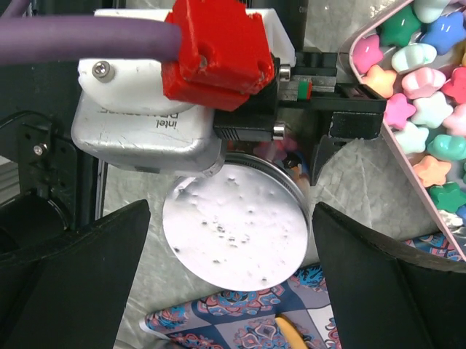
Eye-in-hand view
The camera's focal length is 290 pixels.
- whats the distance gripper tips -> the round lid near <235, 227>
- 1.3 cm
